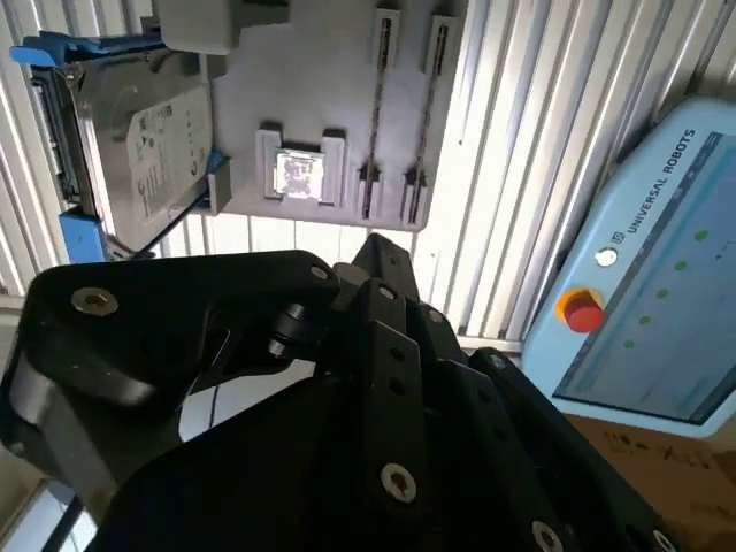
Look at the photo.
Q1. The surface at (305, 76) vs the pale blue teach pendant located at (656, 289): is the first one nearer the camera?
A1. yes

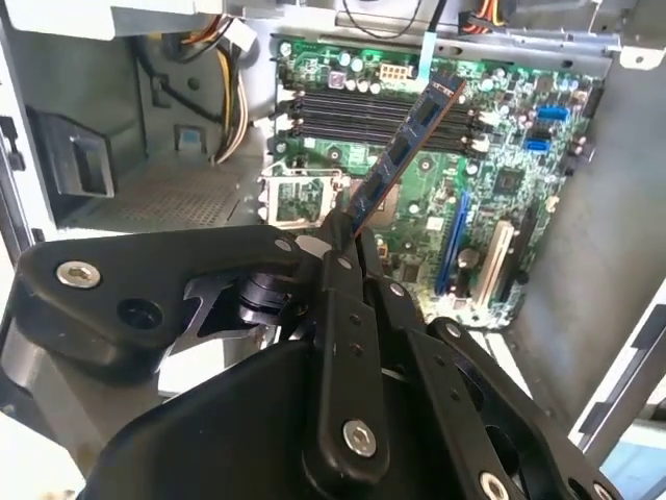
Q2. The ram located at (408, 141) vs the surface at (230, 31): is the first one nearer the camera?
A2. yes

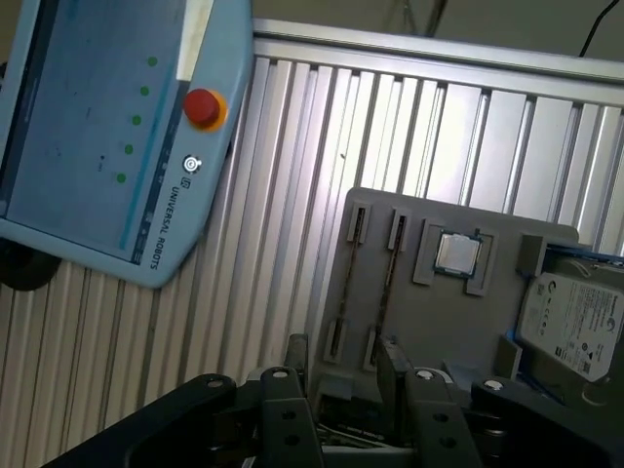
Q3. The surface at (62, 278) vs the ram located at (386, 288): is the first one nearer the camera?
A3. no

